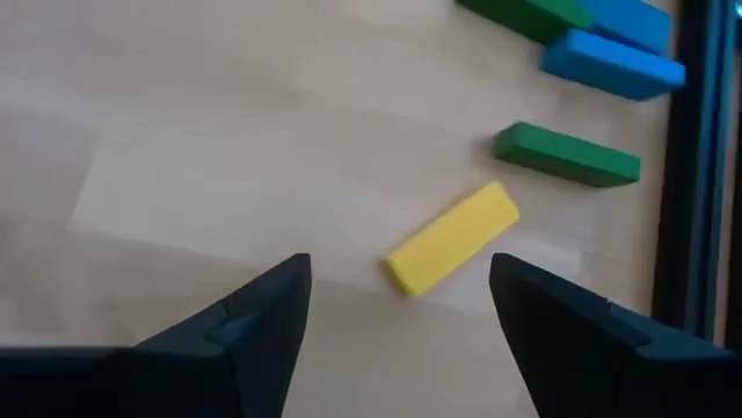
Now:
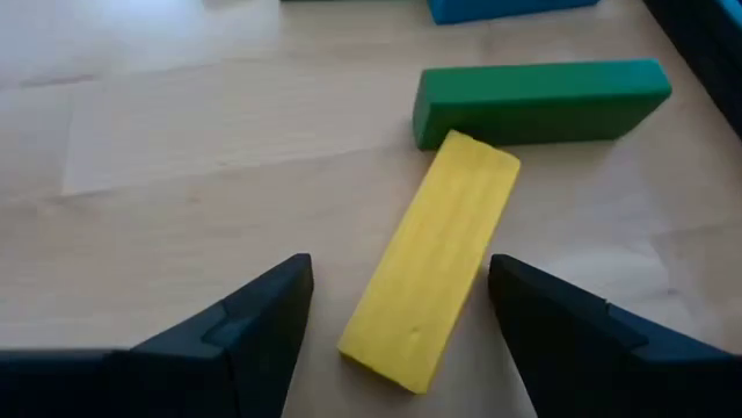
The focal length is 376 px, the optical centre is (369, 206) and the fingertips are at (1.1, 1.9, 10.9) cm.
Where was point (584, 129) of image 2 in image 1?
[584, 179]
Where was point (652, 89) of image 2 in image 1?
[629, 175]
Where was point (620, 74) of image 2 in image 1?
[619, 160]
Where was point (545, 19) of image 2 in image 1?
[605, 95]
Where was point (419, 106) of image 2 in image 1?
[504, 137]
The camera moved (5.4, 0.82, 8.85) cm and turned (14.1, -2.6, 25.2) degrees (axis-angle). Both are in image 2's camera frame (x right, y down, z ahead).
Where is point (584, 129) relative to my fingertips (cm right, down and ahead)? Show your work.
Match in image 1: (584, 179)
Lens distortion: small
With the camera's turn undone = (584, 179) rotated by (-14.1, 2.6, -25.2) degrees = (590, 175)
Disparity in y = 175 - 129 = 46 px
Pixels from centre = 175 - 206 = -31 px
Depth = (focal length * move down - pixels from centre * move ahead) / disparity = (376 * 0.82 - (-31) * 8.85) / 46 = (308.32 - (-274.35)) / 46 = 582.67 / 46 = 12.7 cm
Right of the camera = (x - centre x) * depth / focal length = (584 - 369) * 12.7 / 376 = 7.3 cm
Down from the camera = (y - centre y) * depth / focal length = (129 - 206) * 12.7 / 376 = -2.6 cm
Offset = (right, down, depth) - fingertips = (7.3, -2.6, 12.7) - (1.1, 1.9, 10.9) = (6.2, -4.5, 1.8) cm
Would closing now pinch that exact spot? no
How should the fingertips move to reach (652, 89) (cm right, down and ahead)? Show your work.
Match in image 1: (629, 175)
Lens distortion: small
With the camera's turn undone = (629, 175) rotated by (-14.1, 2.6, -25.2) degrees = (628, 153)
Disparity in y = 153 - 89 = 64 px
Pixels from centre = 153 - 206 = -53 px
Depth = (focal length * move down - pixels from centre * move ahead) / disparity = (376 * 0.82 - (-53) * 8.85) / 64 = (308.32 - (-469.05)) / 64 = 777.37 / 64 = 12.1 cm
Right of the camera = (x - centre x) * depth / focal length = (652 - 369) * 12.1 / 376 = 9.1 cm
Down from the camera = (y - centre y) * depth / focal length = (89 - 206) * 12.1 / 376 = -3.8 cm
Offset = (right, down, depth) - fingertips = (9.1, -3.8, 12.1) - (1.1, 1.9, 10.9) = (8.0, -5.7, 1.2) cm
Would closing now pinch that exact spot? no
